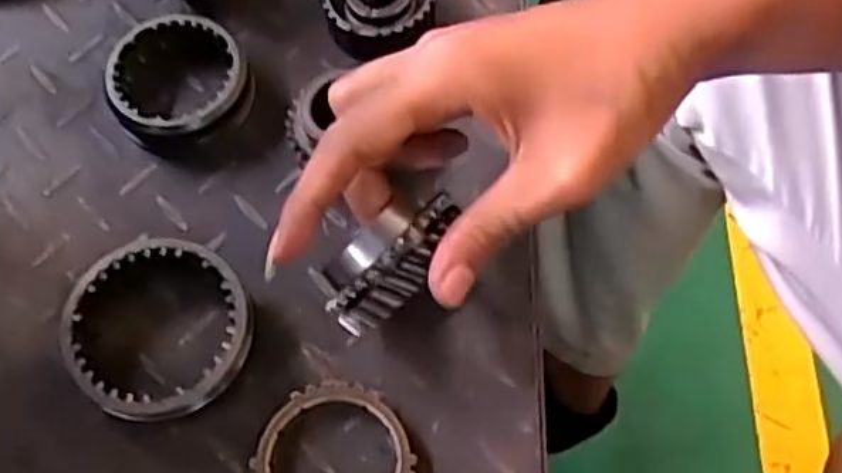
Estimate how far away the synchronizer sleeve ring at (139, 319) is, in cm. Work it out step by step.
Edges: (60, 330), (253, 330)
Physical span ≈ 8.5 cm
Span in the image = 253 - 60 = 193 px
Focal length ≈ 850 px
Distance = focal length · physical span / span in the image = 850 · 8.5 / 193 = 37.4 cm
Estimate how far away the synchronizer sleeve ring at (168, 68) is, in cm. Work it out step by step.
Edges: (104, 75), (250, 75)
Physical span ≈ 7.3 cm
Span in the image = 250 - 104 = 146 px
Distance = focal length · physical span / span in the image = 850 · 7.3 / 146 = 42.5 cm
